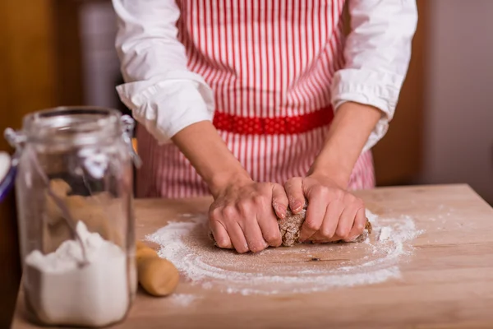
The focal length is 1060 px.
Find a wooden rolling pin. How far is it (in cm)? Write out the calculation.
Position in the image: (155, 271)
Endpoints: (136, 243), (170, 293)
Span in the image = sqrt((170 - 136)^2 + (293 - 243)^2) = 60 px
Actual span: about 6.7 cm
Distance from the camera = focal length * actual span / span in the image = 1060 * 6.7 / 60 = 118.4 cm
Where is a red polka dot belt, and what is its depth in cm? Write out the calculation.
Position in the image: (273, 123)
Endpoints: (214, 125), (331, 120)
Span in the image = sqrt((331 - 214)^2 + (125 - 120)^2) = 117 px
Actual span: about 18.0 cm
Distance from the camera = focal length * actual span / span in the image = 1060 * 18.0 / 117 = 163.1 cm
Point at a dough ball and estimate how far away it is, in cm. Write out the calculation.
Position in the image: (296, 226)
Endpoints: (210, 233), (371, 229)
Span in the image = sqrt((371 - 210)^2 + (233 - 229)^2) = 161 px
Actual span: about 20.0 cm
Distance from the camera = focal length * actual span / span in the image = 1060 * 20.0 / 161 = 131.7 cm
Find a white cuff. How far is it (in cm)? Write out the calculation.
Position in the image: (168, 104)
Endpoints: (123, 103), (213, 102)
Span in the image = sqrt((213 - 123)^2 + (103 - 102)^2) = 90 px
Actual span: about 12.4 cm
Distance from the camera = focal length * actual span / span in the image = 1060 * 12.4 / 90 = 146.0 cm
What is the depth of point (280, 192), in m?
1.333
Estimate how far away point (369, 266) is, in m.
1.257
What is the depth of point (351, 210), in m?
1.329
